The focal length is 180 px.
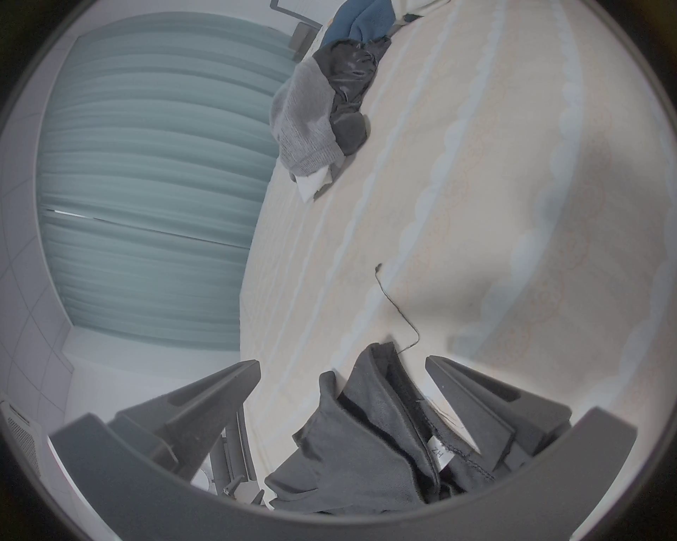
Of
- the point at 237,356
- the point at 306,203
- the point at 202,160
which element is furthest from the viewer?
the point at 237,356

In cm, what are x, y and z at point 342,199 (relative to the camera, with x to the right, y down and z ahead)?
(0.6, -9.0, 22.3)

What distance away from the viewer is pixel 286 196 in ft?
1.620

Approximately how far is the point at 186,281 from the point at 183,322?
598 millimetres

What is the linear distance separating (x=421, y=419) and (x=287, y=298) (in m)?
0.293

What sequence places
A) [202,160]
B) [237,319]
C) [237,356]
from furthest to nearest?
[237,356] → [237,319] → [202,160]

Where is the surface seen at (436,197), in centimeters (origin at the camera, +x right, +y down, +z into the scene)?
(7.1, -5.3, 11.6)

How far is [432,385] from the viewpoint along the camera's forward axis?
0.326 feet

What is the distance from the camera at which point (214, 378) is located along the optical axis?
0.060 metres

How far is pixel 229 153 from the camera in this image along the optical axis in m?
1.037

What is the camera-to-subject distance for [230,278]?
159.9 cm

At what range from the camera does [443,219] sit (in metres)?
0.111

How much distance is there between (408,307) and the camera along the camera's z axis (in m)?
0.126

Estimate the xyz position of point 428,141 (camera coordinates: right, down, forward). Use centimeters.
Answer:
(7.5, -10.7, 12.3)

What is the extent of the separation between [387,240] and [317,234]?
0.460 ft

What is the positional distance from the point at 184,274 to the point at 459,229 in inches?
78.41

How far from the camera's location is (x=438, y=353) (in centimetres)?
10.1

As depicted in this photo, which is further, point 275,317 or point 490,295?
point 275,317

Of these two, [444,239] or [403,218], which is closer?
[444,239]

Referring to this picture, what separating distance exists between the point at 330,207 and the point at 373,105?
0.161 meters

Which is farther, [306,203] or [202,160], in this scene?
[202,160]

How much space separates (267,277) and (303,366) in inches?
14.01

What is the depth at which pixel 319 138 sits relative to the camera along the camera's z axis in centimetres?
18.6
